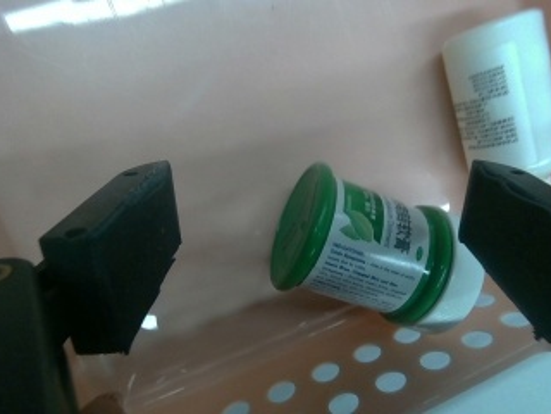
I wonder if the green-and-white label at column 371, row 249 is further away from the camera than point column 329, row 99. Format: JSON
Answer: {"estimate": false}
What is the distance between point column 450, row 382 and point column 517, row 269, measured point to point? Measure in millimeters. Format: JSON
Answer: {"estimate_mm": 44}
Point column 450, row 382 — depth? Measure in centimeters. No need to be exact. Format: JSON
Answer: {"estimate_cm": 10}
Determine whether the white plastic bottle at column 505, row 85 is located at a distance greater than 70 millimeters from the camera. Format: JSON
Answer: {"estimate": true}
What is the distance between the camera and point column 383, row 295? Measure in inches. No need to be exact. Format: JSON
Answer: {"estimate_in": 4}
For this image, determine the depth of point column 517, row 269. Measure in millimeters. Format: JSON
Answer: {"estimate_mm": 76}
